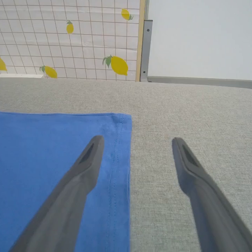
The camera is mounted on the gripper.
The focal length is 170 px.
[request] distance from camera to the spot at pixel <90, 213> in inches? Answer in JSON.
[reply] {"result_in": 5.4}
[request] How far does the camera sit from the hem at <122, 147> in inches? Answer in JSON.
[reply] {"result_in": 7.6}
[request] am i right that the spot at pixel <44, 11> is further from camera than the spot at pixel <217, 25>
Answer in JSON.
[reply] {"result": false}
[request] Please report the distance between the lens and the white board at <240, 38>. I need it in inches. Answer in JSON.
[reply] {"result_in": 30.6}
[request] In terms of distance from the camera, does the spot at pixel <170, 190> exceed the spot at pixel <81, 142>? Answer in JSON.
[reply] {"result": false}
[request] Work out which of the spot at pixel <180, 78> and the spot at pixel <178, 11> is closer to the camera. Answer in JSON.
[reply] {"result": "spot at pixel <178, 11>"}
